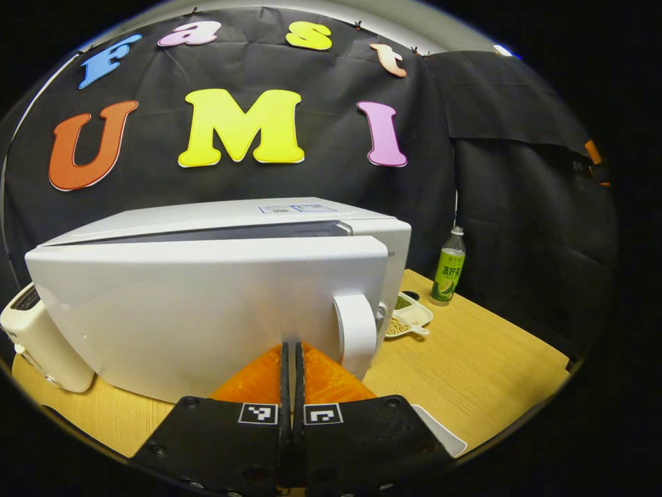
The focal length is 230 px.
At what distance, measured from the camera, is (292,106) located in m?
0.522

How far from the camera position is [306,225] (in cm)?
18.7

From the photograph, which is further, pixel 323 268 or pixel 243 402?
pixel 323 268

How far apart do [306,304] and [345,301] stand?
2.5 cm

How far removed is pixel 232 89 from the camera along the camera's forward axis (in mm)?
416

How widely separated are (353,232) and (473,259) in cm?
80.7

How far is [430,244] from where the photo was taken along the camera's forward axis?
776 millimetres

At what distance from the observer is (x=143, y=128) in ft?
1.059

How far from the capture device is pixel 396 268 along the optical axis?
0.214m

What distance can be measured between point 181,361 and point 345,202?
616 mm

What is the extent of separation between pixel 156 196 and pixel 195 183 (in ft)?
0.361

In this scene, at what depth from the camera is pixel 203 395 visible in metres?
0.134

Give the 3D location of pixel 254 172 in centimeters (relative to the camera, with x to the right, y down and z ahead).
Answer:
(-19.9, -23.1, 53.0)

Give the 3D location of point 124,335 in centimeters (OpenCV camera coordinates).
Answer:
(-15.0, 7.5, 9.6)

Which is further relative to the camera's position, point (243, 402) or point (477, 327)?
point (477, 327)

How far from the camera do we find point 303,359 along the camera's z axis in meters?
0.113

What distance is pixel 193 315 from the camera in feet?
0.362

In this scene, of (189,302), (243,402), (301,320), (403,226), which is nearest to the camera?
(243,402)

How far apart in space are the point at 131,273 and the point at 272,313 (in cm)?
9.5

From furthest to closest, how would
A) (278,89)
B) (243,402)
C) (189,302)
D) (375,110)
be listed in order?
(375,110)
(278,89)
(189,302)
(243,402)

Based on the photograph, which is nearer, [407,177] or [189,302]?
[189,302]

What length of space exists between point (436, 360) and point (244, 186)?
0.617m

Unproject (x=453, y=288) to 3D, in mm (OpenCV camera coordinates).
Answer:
(281, 100, 438)
